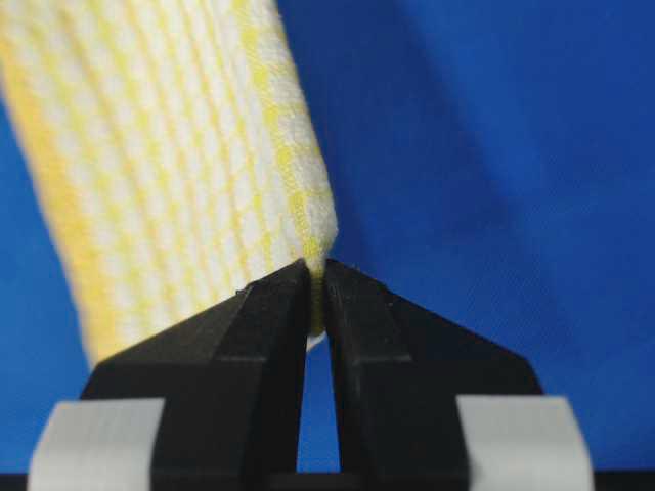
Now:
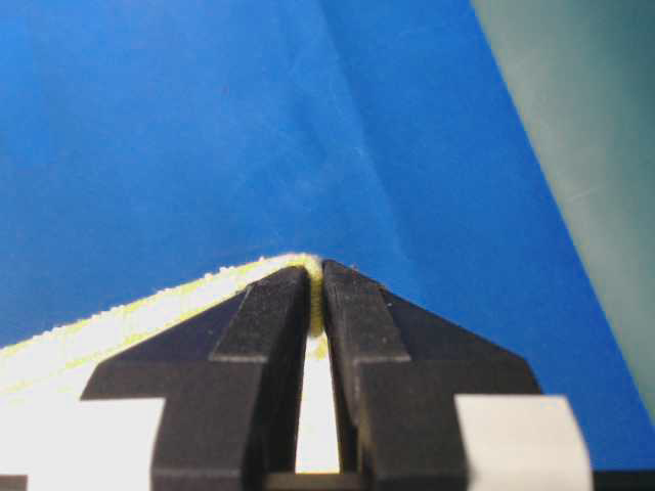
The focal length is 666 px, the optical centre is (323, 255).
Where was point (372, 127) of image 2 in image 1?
out of view
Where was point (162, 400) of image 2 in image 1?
on the gripper
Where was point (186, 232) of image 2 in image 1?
out of view
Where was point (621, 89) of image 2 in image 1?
out of view
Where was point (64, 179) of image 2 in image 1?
out of view
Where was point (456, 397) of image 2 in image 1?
on the gripper
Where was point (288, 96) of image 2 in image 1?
out of view
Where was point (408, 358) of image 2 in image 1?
on the gripper
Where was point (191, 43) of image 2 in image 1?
out of view
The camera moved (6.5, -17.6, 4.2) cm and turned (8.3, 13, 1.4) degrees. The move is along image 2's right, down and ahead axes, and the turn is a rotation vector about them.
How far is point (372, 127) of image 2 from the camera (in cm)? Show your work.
Same point in image 1: out of view, so can't triangulate
Depth: about 31.0 cm
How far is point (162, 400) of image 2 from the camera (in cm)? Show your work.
Same point in image 1: it moves with the camera, so can't triangulate
Depth: about 7.5 cm
